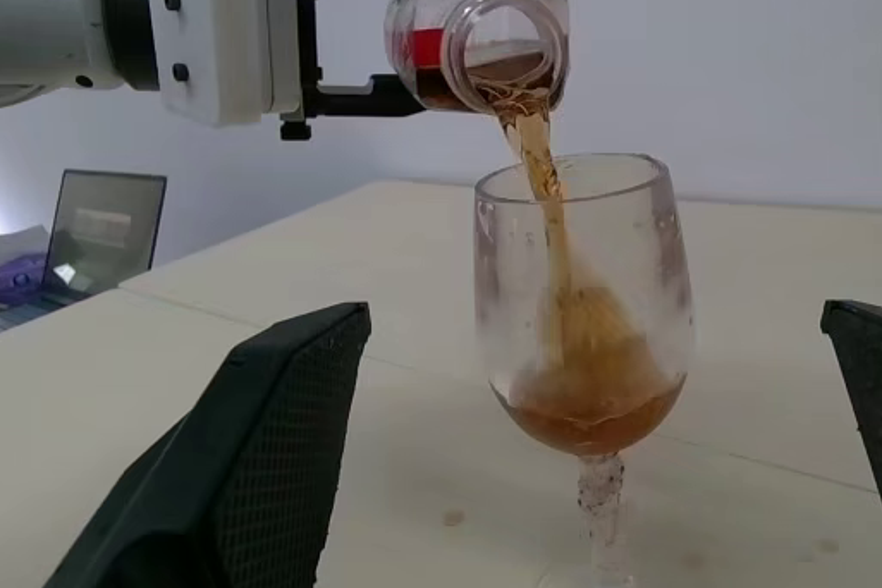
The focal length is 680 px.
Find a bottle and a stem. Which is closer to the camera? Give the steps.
Bottle: at (454, 31), depth ≈ 20.2 cm
Stem: at (602, 473), depth ≈ 24.6 cm
Compare the depths: 20.2 < 24.6
Closer to the camera: bottle
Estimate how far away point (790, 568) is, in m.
0.270
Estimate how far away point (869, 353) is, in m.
0.090
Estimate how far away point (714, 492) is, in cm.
31.4
